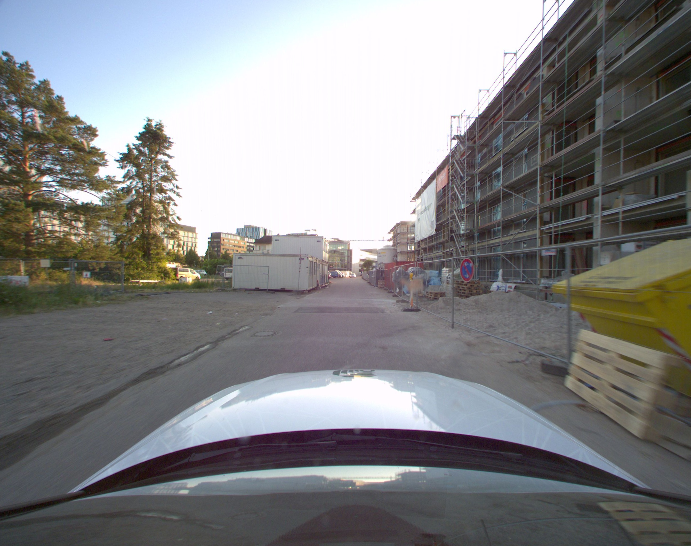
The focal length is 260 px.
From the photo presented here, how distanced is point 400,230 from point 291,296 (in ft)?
144

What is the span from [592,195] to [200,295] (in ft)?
64.9

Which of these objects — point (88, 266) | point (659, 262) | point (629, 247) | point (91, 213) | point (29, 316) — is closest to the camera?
point (659, 262)

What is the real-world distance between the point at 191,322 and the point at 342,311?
517 cm

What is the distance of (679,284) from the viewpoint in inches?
112

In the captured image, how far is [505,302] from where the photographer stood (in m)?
10.2

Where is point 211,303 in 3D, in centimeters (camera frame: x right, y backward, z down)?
(-653, -1214, 148)

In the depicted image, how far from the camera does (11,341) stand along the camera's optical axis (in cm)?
514

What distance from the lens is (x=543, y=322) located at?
7.55 metres

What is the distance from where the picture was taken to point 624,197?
10344mm

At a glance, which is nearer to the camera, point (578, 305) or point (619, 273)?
point (619, 273)

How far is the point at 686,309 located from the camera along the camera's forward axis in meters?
2.86

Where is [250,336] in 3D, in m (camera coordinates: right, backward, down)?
(-2.44, -6.32, 1.57)

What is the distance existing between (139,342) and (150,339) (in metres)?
0.31

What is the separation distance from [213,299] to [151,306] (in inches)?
129

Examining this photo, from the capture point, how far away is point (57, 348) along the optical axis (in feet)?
15.9

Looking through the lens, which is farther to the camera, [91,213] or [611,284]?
[91,213]

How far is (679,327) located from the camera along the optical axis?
2.85m

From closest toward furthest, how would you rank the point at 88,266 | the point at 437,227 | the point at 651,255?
the point at 651,255 < the point at 88,266 < the point at 437,227

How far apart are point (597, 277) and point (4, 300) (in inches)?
617

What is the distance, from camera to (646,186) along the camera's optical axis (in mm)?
10649

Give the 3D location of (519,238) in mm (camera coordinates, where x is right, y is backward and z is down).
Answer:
(10083, -15447, -1942)

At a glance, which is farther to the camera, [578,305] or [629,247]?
[629,247]
